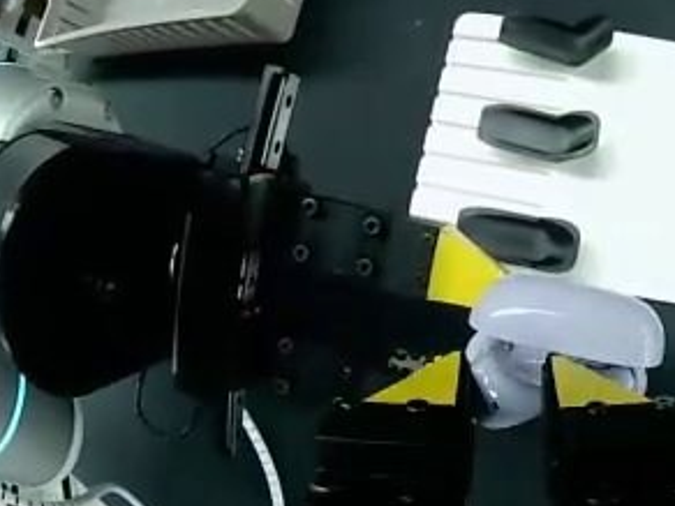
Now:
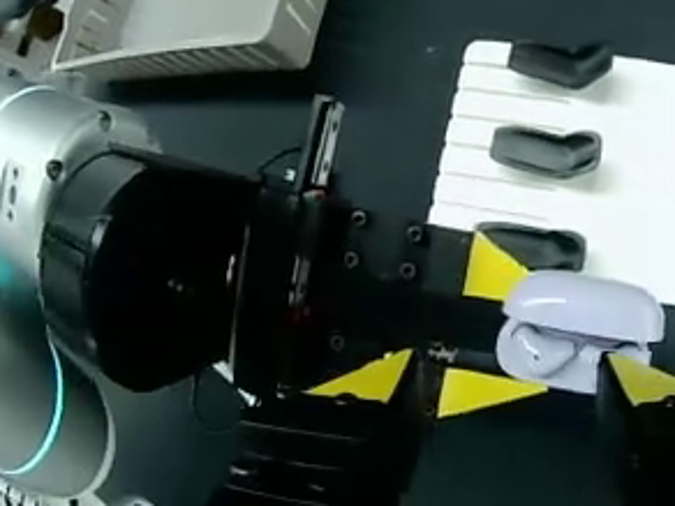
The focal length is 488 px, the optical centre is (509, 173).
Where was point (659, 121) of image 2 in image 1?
[663, 103]
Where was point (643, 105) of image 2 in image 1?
[646, 84]
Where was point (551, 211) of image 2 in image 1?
[543, 197]
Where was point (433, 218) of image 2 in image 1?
[415, 202]
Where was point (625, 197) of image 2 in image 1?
[624, 183]
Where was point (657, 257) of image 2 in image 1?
[658, 250]
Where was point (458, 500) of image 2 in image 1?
hidden
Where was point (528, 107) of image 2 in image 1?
[521, 84]
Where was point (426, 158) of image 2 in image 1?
[410, 137]
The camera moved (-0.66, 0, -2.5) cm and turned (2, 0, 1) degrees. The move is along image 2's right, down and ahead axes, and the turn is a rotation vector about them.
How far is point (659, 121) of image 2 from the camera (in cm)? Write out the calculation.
Same point in image 1: (663, 103)
Lens distortion: small
Corrected for the turn = (663, 103) rotated by (-2, 0, -1) degrees = (661, 118)
Parallax in y = 118 - 121 = -3 px, too small to triangulate
Estimated depth ~ 31.3 cm
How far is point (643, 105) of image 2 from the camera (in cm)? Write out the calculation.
Same point in image 1: (646, 84)
Lens distortion: small
Corrected for the turn = (646, 84) rotated by (-2, 0, -1) degrees = (644, 99)
Parallax in y = 99 - 105 = -6 px, too small to triangulate
Estimated depth ~ 31.7 cm
